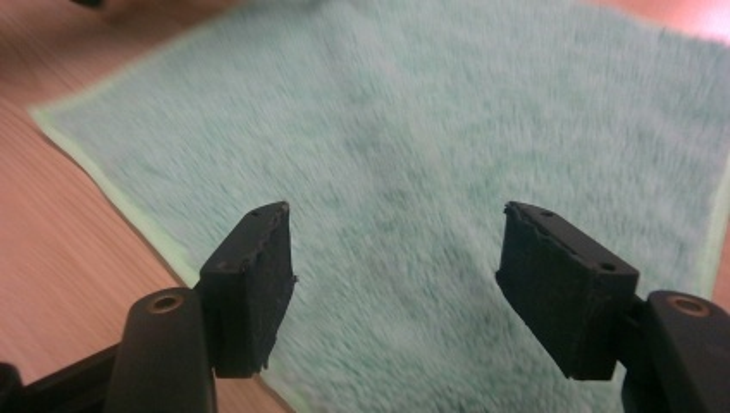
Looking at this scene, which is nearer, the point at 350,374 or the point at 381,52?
the point at 350,374

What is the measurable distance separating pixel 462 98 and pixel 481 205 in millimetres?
59

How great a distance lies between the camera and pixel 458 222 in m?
0.135

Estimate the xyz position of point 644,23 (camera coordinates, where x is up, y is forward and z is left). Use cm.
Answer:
(10.0, 20.3, -15.3)

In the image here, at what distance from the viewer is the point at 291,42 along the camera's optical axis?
203mm

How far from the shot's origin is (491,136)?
6.23 inches

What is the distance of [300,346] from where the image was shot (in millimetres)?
113

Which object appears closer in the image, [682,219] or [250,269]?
[250,269]

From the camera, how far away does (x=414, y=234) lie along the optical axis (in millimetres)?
133

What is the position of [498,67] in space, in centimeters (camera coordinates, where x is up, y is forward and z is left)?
(6.8, 18.4, -6.6)

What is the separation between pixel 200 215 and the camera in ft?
0.462

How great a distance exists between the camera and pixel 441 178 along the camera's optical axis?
0.482 ft

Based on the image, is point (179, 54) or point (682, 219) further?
point (179, 54)

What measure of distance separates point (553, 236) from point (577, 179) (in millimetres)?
81

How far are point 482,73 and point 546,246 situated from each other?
12.9 cm

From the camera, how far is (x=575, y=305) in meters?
0.069

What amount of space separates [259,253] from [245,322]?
0.013 meters

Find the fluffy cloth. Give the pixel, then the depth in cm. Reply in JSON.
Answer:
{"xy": [414, 162], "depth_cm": 15.2}
